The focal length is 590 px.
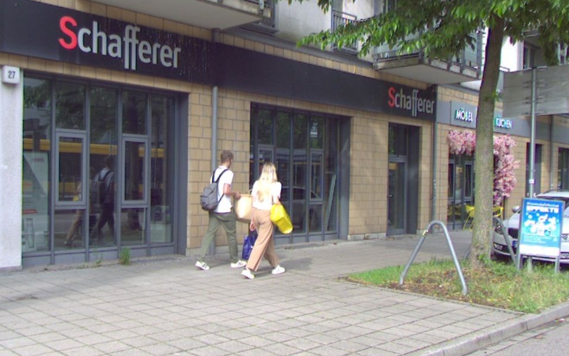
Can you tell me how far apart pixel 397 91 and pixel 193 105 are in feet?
22.7

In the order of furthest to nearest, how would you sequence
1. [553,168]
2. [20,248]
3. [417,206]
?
[553,168]
[417,206]
[20,248]

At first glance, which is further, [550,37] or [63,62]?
[550,37]

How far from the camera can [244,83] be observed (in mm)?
11833

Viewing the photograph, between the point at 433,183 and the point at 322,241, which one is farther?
the point at 433,183

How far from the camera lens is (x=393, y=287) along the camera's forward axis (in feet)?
28.5

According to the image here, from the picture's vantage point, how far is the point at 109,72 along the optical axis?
955cm

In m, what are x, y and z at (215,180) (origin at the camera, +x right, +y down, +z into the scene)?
(-1.12, 0.03, 9.61)

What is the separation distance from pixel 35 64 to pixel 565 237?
10.1 metres

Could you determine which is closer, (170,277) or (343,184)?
(170,277)

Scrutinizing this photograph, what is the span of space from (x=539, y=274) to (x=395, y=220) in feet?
29.8

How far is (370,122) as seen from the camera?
15587 millimetres

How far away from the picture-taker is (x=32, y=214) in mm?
10154

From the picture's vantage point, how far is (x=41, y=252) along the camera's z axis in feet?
29.5

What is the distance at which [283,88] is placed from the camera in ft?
42.0

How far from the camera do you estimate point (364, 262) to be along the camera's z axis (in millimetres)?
11057

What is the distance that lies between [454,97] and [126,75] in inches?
469

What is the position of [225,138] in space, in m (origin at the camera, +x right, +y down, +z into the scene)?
(-1.17, -0.75, 11.67)

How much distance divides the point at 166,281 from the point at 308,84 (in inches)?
256

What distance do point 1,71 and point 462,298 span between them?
705cm

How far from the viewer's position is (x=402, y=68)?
51.9ft

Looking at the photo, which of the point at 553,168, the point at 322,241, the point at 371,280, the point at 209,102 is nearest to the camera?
the point at 371,280

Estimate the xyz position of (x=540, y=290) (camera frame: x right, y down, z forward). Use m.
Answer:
(3.38, 1.47, 8.69)
